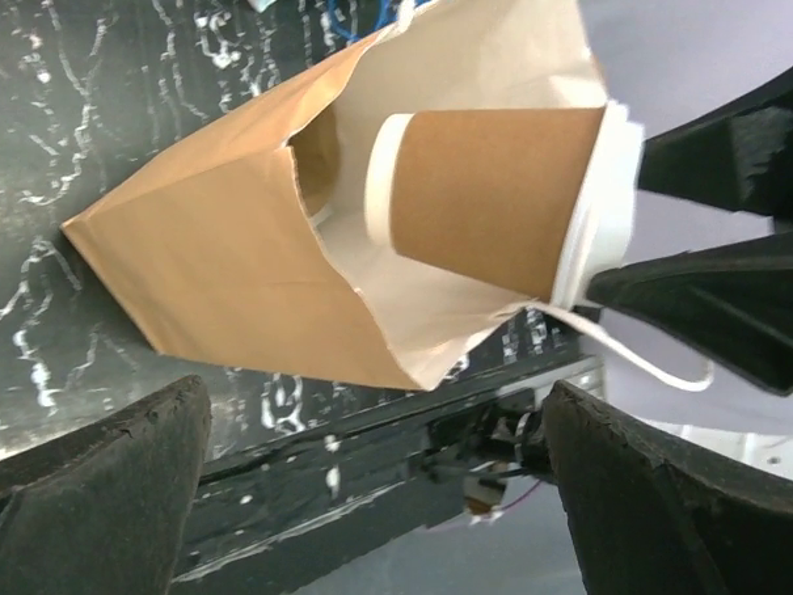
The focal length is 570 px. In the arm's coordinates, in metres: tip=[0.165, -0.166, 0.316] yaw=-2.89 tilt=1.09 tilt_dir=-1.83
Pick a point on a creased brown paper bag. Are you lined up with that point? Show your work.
Creased brown paper bag: at (249, 288)
Going straight down, the gripper lands at: (62, 350)
Gap right in the picture ≈ 0.029 m
Gap up in the picture ≈ 0.033 m
Picture right, in the arm's axes = (cos(yaw), sin(yaw)) = (cos(-2.89), sin(-2.89)) = (-0.969, -0.249)
Picture up, in the arm's axes = (-sin(yaw), cos(yaw)) = (0.249, -0.969)
Move = gap right × picture right + gap up × picture up = 0.029 × (-0.969, -0.249) + 0.033 × (0.249, -0.969) = (-0.020, -0.039) m
Goal = tip + move = (0.165, -0.166) + (-0.020, -0.039) = (0.145, -0.205) m
Length of the move = √((-0.020)² + (-0.039)²) = 0.044 m
Lined up (within 0.02 m)? 0.044 ≥ 0.02, so no
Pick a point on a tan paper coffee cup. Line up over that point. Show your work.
Tan paper coffee cup: at (477, 171)
Going straight down, the gripper lands at: (62, 350)
Gap right in the picture ≈ 0.078 m
Gap up in the picture ≈ 0.077 m
Picture right, in the arm's axes = (cos(yaw), sin(yaw)) = (cos(-2.89), sin(-2.89)) = (-0.969, -0.249)
Picture up, in the arm's axes = (-sin(yaw), cos(yaw)) = (0.249, -0.969)
Move = gap right × picture right + gap up × picture up = 0.078 × (-0.969, -0.249) + 0.077 × (0.249, -0.969) = (-0.056, -0.094) m
Goal = tip + move = (0.165, -0.166) + (-0.056, -0.094) = (0.109, -0.260) m
Length of the move = √((-0.056)² + (-0.094)²) = 0.109 m
Already lined up (within 0.02 m)? 0.109 ≥ 0.02, so no
